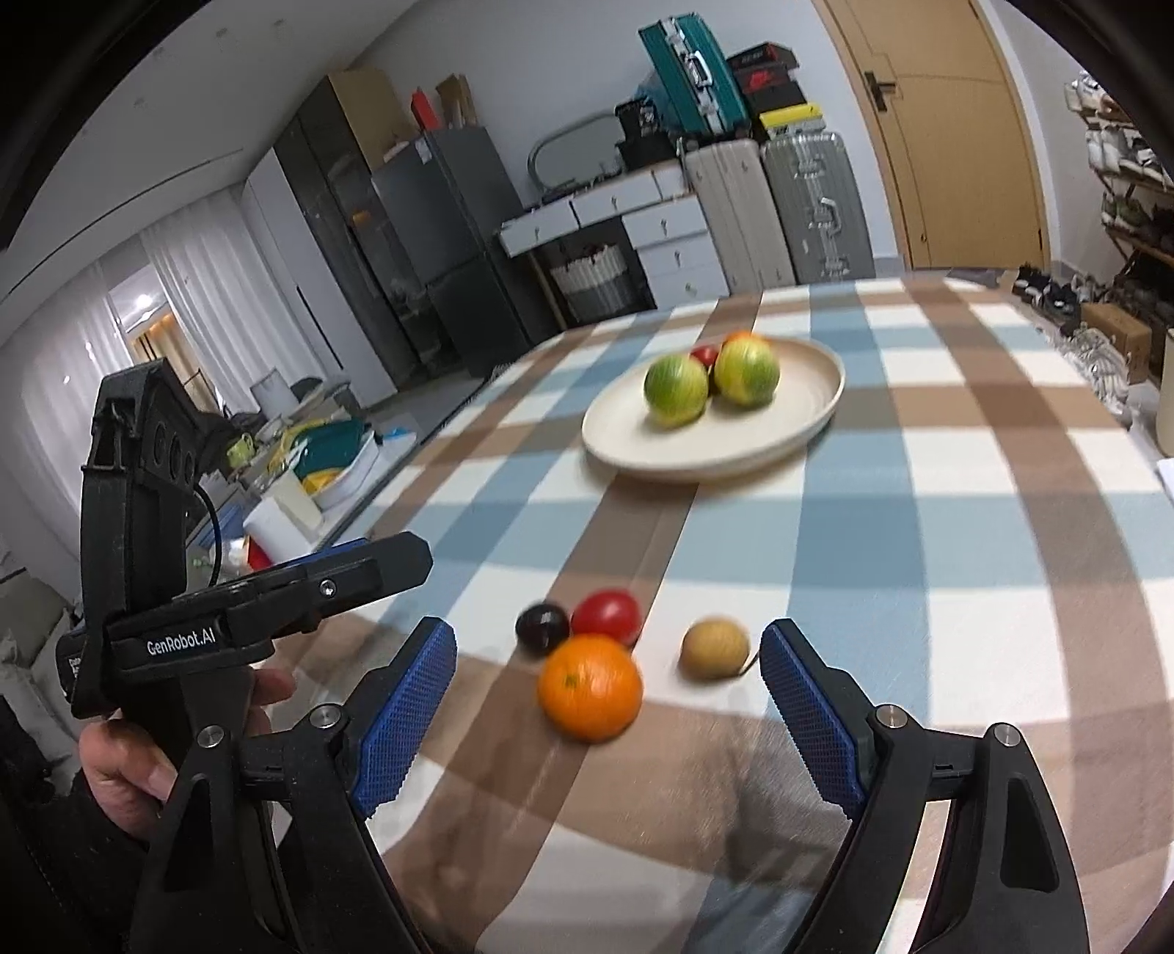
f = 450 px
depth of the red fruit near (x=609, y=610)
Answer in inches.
7 inches.
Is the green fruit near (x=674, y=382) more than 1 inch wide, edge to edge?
Yes.
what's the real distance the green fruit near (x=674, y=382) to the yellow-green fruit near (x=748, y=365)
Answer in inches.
2 inches.
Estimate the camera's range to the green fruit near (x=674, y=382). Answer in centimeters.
31 centimeters.
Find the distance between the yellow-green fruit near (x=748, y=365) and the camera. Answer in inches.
11 inches.
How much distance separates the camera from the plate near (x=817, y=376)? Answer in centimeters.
31 centimeters.
